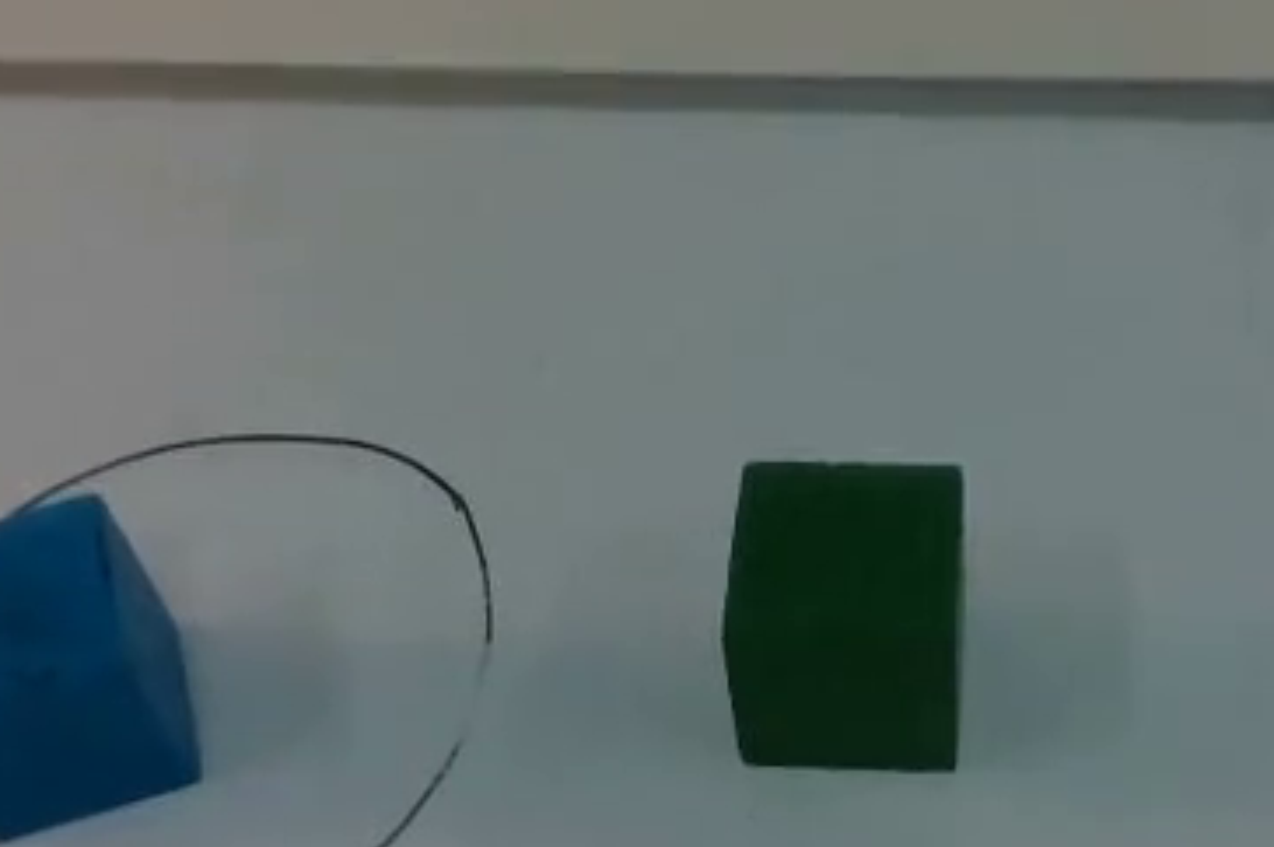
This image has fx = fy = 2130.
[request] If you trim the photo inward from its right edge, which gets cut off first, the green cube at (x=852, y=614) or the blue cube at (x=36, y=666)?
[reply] the green cube
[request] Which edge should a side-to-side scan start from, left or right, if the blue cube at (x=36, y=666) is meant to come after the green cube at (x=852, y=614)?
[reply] right
